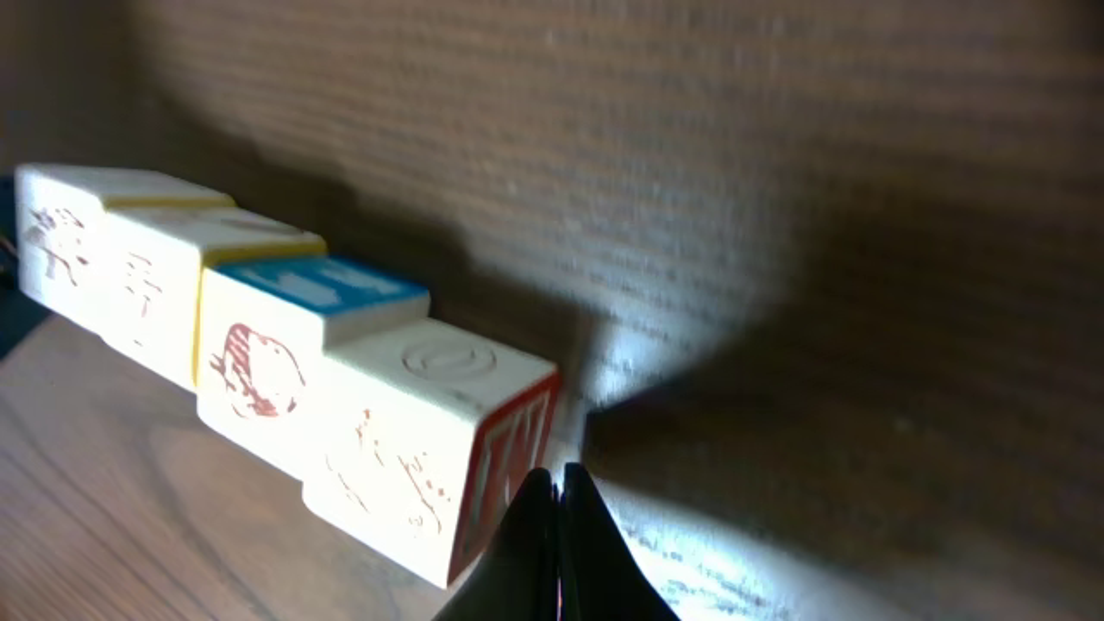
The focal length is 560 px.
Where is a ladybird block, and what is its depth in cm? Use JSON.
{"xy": [439, 395], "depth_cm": 8.5}
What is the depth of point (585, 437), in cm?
10.6
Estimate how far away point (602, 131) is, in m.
0.096
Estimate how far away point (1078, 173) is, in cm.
6.9
